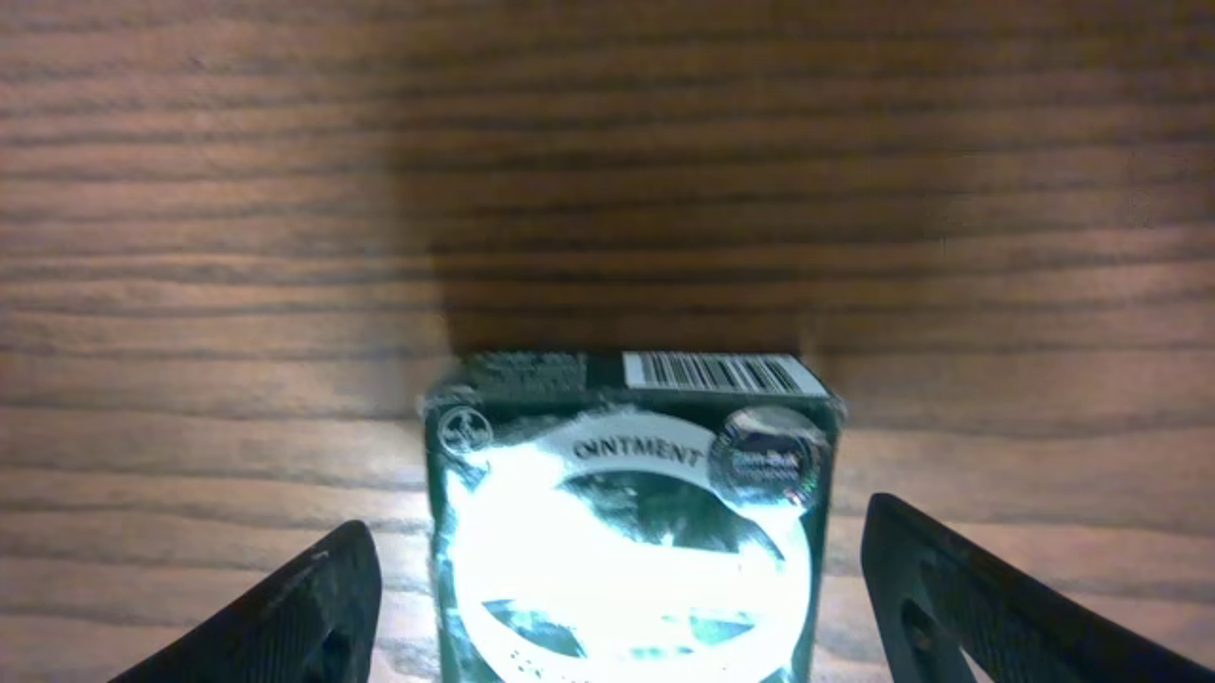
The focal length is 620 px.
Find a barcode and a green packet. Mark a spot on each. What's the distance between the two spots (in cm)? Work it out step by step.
Barcode: at (769, 372), depth ≈ 10.4 cm
Green packet: at (631, 465), depth ≈ 9.1 cm
Difference in the image plane ≈ 2.7 cm
Depth difference = 10.4 - 9.1 = 1.3 cm
Total distance = sqrt(difference in the image plane^2 + depth difference^2) = sqrt(2.7^2 + 1.3^2) = 3.0 cm
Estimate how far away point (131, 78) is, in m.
0.10
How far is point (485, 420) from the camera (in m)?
0.09
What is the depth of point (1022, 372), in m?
0.11
